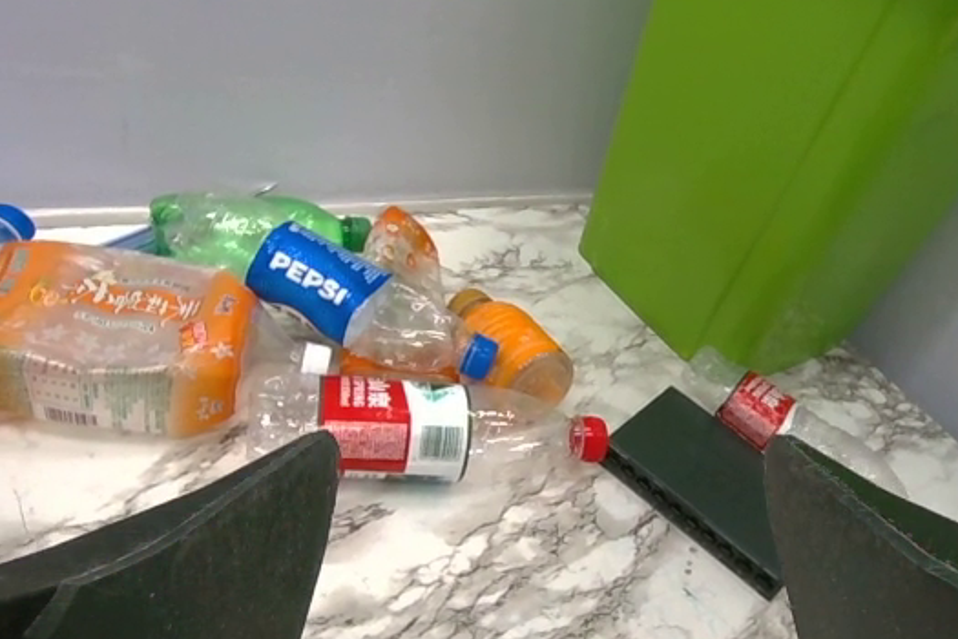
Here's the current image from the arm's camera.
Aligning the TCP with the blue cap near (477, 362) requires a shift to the left.
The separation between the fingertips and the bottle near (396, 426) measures 29.8 cm.
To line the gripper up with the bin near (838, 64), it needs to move 18.1 cm right.
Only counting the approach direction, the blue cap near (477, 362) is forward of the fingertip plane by 23.1 cm.
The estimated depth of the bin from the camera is 48.2 cm.
